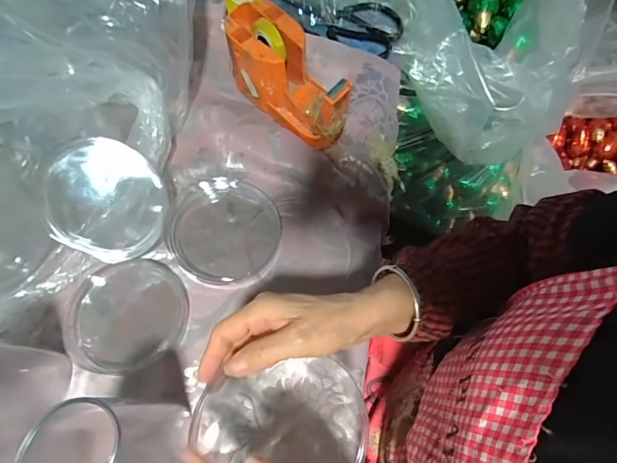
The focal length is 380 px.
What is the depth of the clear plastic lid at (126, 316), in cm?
41.8
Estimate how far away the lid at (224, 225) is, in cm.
44.8
